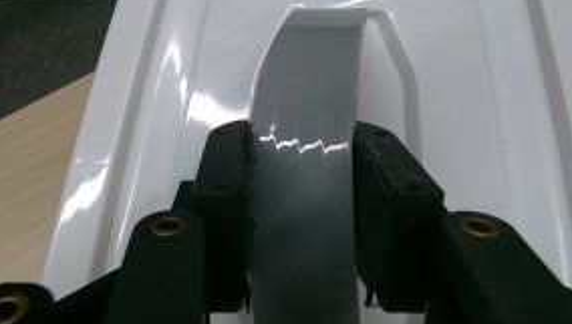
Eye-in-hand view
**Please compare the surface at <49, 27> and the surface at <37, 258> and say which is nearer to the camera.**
surface at <37, 258>

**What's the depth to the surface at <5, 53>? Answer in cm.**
124

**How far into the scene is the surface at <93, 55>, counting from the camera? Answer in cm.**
122

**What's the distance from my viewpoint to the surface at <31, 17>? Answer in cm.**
130

